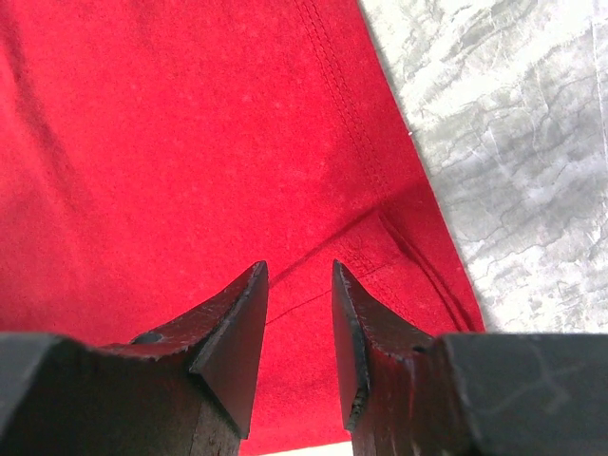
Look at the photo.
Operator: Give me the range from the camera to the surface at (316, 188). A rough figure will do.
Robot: Approximately 18 cm.
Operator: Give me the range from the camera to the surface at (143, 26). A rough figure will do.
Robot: Approximately 19 cm.
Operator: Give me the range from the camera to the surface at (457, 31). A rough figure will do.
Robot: Approximately 14 cm.
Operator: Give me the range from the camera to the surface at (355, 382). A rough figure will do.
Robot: Approximately 7 cm.
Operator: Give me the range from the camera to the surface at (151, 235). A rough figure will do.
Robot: Approximately 23 cm.
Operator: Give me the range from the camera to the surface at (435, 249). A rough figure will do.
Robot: Approximately 17 cm.
